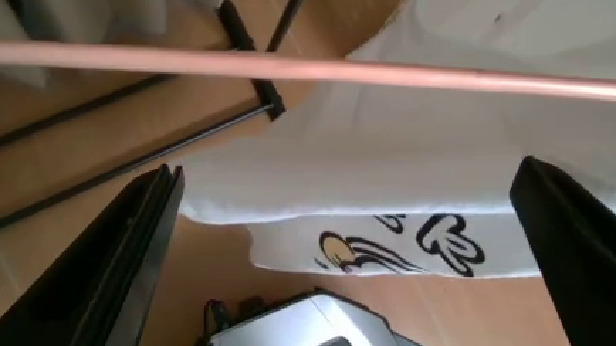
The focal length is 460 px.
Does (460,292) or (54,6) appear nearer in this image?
(54,6)

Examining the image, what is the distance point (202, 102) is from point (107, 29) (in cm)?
26.3

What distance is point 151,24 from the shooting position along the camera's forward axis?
3.575ft

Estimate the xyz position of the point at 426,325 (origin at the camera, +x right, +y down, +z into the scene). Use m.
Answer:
(0.319, 0.412, 1.218)

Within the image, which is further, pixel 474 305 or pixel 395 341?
pixel 474 305

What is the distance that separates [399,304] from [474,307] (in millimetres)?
226

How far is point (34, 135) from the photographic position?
1029mm

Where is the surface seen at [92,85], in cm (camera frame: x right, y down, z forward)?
(-49.9, -20.1, 108.2)

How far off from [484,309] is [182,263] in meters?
0.830

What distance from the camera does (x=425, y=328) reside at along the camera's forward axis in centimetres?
121.5

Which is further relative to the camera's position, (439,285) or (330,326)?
(439,285)

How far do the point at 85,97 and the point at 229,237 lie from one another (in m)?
0.461

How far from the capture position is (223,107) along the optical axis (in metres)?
1.156

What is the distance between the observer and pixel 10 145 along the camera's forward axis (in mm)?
1012

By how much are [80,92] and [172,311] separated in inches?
21.40

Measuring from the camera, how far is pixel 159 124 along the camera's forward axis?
1107mm

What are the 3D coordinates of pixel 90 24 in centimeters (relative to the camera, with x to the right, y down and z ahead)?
(-45.6, -31.0, 98.3)

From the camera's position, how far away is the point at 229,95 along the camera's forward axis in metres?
1.164

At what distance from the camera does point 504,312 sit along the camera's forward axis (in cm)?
127.6

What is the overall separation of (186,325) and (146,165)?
380 mm

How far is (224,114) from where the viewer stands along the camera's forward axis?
1154mm
